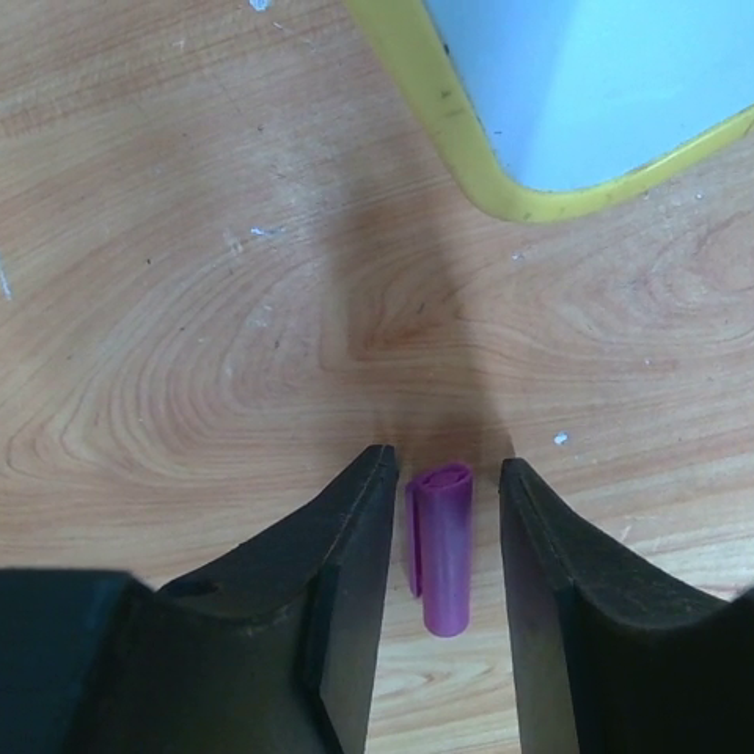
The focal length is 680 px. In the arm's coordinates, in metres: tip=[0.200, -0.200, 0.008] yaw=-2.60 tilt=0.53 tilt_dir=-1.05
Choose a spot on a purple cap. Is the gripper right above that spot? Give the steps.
Purple cap: at (442, 487)
Going straight down, the gripper lands at: (444, 468)
Offset right in the image: about 0.000 m
Offset up in the image: about -0.002 m
Image right, in the arm's axes = (cos(yaw), sin(yaw)) = (cos(-2.60), sin(-2.60)) = (-0.857, -0.516)
Image up, in the arm's axes = (-sin(yaw), cos(yaw)) = (0.516, -0.857)
Move = offset right * image right + offset up * image up = 0.000 * (-0.857, -0.516) + (-0.002) * (0.516, -0.857) = (-0.001, 0.002) m
Goal = tip + move = (0.200, -0.200) + (-0.001, 0.002) = (0.199, -0.198) m
Length of the move = sqrt((-0.001)^2 + 0.002^2) = 0.002 m
Lined up (within 0.02 m)? 0.002 < 0.02, so yes
